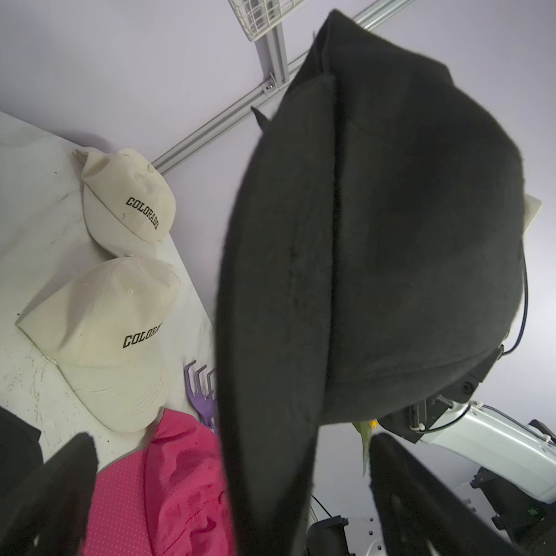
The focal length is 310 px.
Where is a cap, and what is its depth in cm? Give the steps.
Position in the image: (97, 323)
Opposite edges: (69, 384), (177, 294)
Apparent size = sqrt((177 - 69)**2 + (384 - 294)**2) = 141 px
Actual size ~ 16.5 cm
Distance = focal length * actual size / apparent size = 310 * 16.5 / 141 = 36.3 cm
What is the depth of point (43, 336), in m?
0.321
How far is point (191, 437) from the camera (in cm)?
41.7
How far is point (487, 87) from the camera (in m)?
0.632
